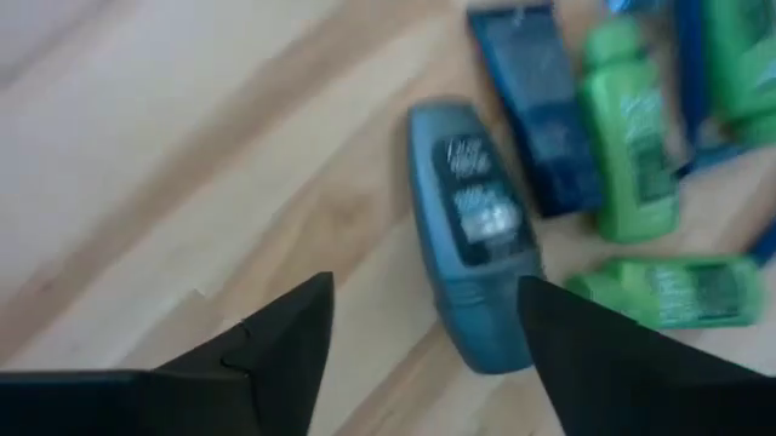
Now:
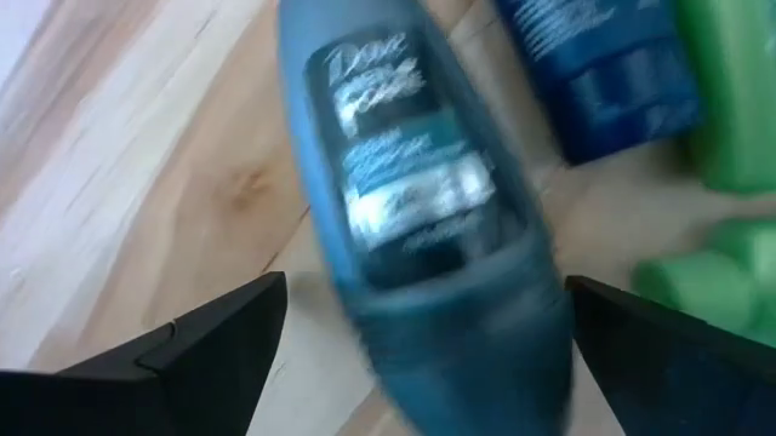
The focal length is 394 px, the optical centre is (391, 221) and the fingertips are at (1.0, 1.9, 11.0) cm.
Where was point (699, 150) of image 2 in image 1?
[600, 220]
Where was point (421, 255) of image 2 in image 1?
[493, 251]
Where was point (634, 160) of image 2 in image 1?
[571, 221]
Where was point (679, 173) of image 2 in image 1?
[590, 231]
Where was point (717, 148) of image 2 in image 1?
[608, 220]
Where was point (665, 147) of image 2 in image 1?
[585, 216]
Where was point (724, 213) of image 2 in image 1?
[610, 253]
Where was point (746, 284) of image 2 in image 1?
[618, 289]
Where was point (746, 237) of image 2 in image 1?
[619, 266]
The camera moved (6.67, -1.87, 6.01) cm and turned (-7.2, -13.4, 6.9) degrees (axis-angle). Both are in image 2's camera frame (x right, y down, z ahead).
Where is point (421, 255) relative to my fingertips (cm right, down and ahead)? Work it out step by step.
Match in image 1: (493, 251)
Lens distortion: small
Without the rotation = (493, 251) rotated by (7.2, 13.4, -6.9) degrees = (600, 182)
Parallax in x = 600 - 421 = 179 px
Pixels from centre = 600 - 391 = 209 px
Depth = (focal length * move right - pixels from centre * move ahead) / parallax = (394 * 6.67 - 209 * 6.01) / 179 = (2627.98 - 1256.09) / 179 = 1371.89 / 179 = 7.7 cm
Right of the camera = (x - centre x) * depth / focal length = (421 - 391) * 7.7 / 394 = 0.6 cm
Down from the camera = (y - centre y) * depth / focal length = (255 - 221) * 7.7 / 394 = 0.7 cm
Offset = (right, down, depth) - fingertips = (0.6, 0.7, 7.7) - (1.0, 1.9, 11.0) = (-0.4, -1.2, -3.3) cm
Would closing now pinch that exact spot? no
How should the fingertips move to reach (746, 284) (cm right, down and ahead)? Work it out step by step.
Match in image 1: (618, 289)
Lens distortion: small
Without the rotation = (618, 289) rotated by (7.2, 13.4, -6.9) degrees = (764, 208)
Parallax in y = 208 - 284 = -76 px
Pixels from centre = 208 - 221 = -13 px
Depth = (focal length * move down - pixels from centre * move ahead) / parallax = (394 * (-1.87) - (-13) * 6.01) / (-76) = (-736.78 - (-78.13)) / (-76) = -658.65 / (-76) = 8.7 cm
Right of the camera = (x - centre x) * depth / focal length = (746 - 391) * 8.7 / 394 = 7.8 cm
Down from the camera = (y - centre y) * depth / focal length = (284 - 221) * 8.7 / 394 = 1.4 cm
Offset = (right, down, depth) - fingertips = (7.8, 1.4, 8.7) - (1.0, 1.9, 11.0) = (6.8, -0.5, -2.3) cm
Would closing now pinch that exact spot? no
